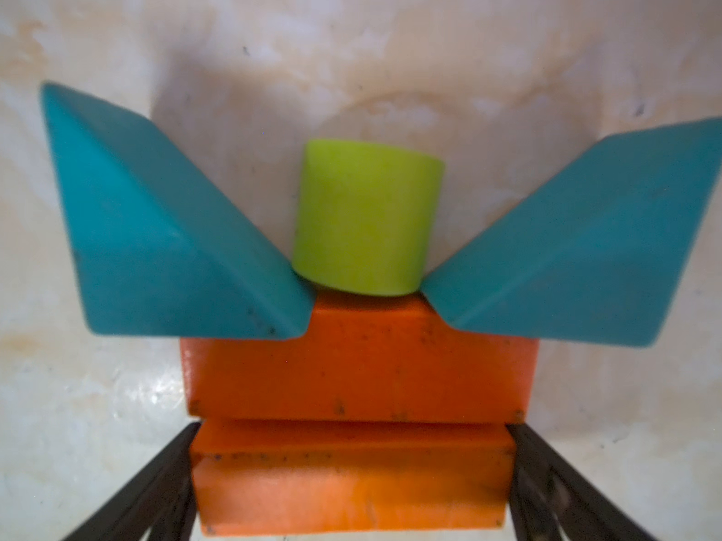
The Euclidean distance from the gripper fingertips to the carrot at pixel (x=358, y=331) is four centimetres.
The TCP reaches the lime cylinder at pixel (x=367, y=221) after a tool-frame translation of one centimetre to the right, seven centimetres up and zero centimetres forward.
